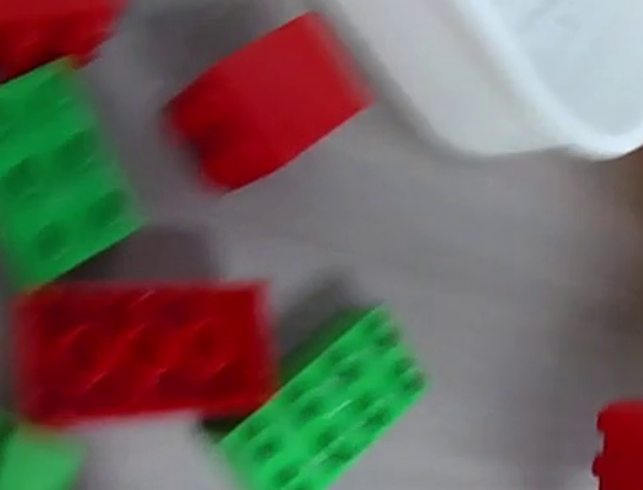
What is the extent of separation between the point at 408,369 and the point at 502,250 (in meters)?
0.082

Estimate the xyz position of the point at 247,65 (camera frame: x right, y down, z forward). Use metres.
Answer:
(-0.019, -0.047, 0.178)

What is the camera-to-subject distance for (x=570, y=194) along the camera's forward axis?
29.3 centimetres

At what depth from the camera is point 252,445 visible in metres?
0.175

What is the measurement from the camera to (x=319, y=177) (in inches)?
8.78

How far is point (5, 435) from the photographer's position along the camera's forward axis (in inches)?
5.50

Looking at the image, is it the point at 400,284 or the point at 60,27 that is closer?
the point at 60,27

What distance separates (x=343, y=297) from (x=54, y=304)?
0.097 metres

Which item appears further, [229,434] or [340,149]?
[340,149]

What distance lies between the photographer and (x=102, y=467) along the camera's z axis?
17.3cm

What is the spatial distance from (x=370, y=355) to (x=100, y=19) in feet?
0.389

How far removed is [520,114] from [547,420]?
138mm

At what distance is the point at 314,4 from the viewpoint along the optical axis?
0.230 m

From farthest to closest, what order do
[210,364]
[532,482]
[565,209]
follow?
[565,209] → [532,482] → [210,364]

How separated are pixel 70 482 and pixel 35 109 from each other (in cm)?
9.5

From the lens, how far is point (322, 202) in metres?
0.222

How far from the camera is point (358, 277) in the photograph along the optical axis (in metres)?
0.226

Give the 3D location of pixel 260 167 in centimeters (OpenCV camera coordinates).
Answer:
(-1.6, -2.0, 18.2)

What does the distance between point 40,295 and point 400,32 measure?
0.124 meters

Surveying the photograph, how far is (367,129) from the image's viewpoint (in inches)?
9.29

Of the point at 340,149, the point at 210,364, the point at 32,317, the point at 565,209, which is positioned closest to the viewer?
the point at 32,317

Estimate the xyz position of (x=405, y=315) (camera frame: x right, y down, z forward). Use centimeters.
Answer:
(2.8, 2.3, 23.5)

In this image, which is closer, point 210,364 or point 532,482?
point 210,364
